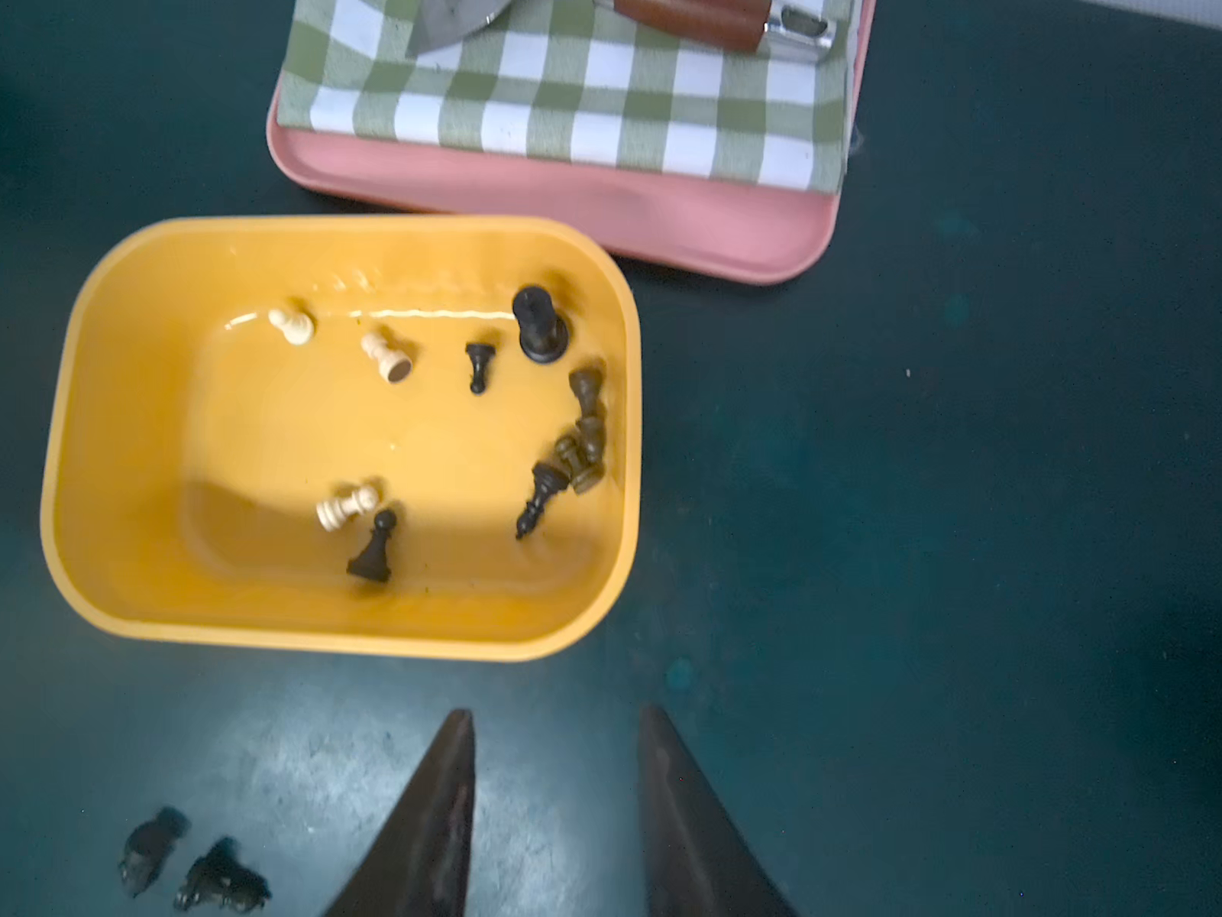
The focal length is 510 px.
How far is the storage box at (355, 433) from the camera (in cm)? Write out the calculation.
Actual size: about 24.8 cm
Opposite edges: (51, 423), (641, 444)
Size in the image = sqrt((641 - 51)^2 + (444 - 423)^2) = 590 px
Distance = focal length * actual size / size in the image = 510 * 24.8 / 590 = 21.4 cm
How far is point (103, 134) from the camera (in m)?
0.319
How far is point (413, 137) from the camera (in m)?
0.280
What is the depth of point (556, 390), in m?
0.273
